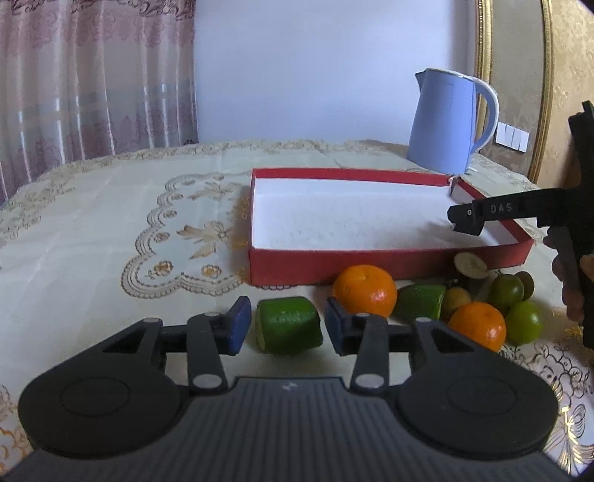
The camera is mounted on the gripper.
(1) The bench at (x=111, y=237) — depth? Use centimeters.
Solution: 26.0cm
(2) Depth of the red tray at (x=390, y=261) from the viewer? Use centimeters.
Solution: 20.7cm
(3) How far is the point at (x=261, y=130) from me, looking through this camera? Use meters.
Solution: 1.209m
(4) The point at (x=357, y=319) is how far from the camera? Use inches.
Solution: 4.1in
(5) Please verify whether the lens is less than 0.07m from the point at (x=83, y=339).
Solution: no
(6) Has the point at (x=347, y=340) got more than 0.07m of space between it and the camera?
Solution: yes
